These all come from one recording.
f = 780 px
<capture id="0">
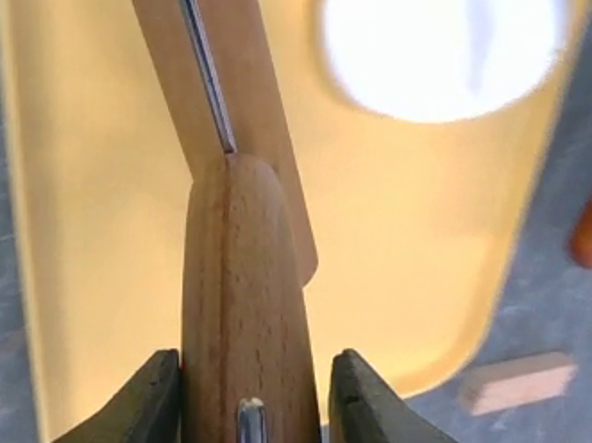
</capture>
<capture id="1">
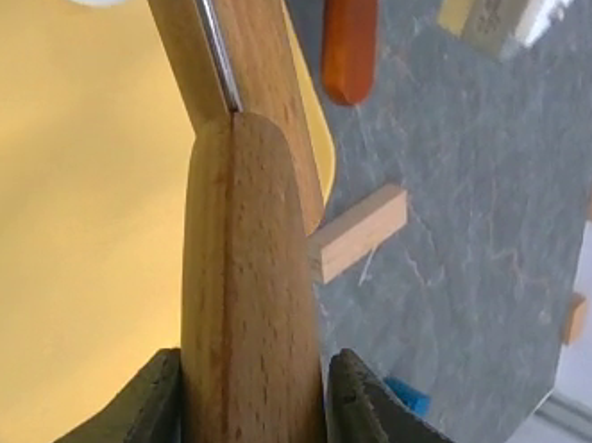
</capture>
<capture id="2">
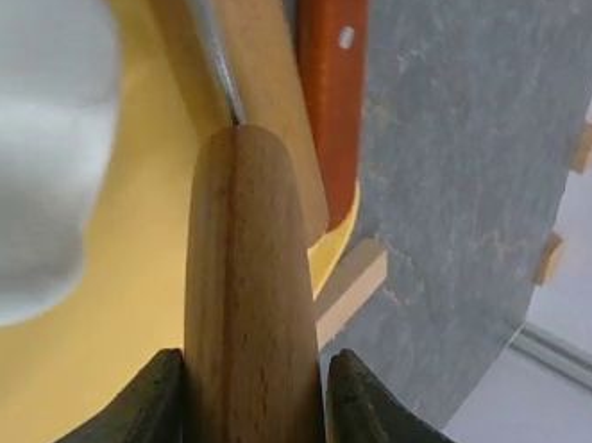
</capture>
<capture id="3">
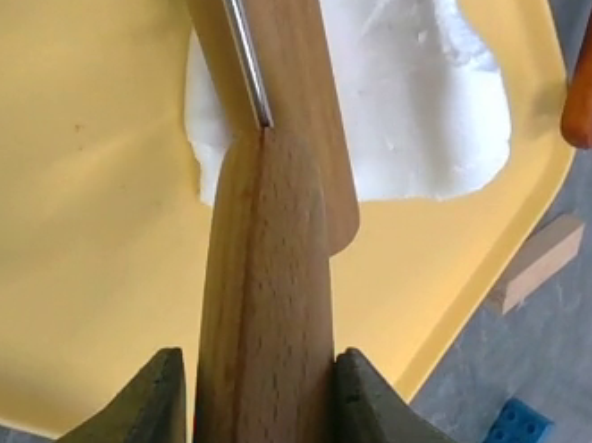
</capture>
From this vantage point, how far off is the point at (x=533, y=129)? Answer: Around 36.3 cm.
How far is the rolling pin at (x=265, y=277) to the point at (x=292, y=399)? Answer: 2.6 cm
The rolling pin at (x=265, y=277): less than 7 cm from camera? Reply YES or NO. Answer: NO.
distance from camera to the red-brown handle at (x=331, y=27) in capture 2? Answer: It's roughly 23.6 cm from the lens.
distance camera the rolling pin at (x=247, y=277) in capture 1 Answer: 13.6 cm.
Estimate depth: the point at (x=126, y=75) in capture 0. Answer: It's roughly 24.2 cm from the lens.
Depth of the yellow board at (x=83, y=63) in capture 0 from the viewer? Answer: 23.3 cm.
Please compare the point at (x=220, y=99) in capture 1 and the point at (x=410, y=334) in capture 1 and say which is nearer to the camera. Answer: It's the point at (x=220, y=99) in capture 1.
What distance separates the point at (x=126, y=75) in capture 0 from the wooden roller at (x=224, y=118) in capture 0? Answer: It's about 7.7 cm.
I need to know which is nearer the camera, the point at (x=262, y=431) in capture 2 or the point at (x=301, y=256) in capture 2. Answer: It looks like the point at (x=262, y=431) in capture 2 is nearer.
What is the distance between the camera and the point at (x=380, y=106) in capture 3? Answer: Close to 22.0 cm.
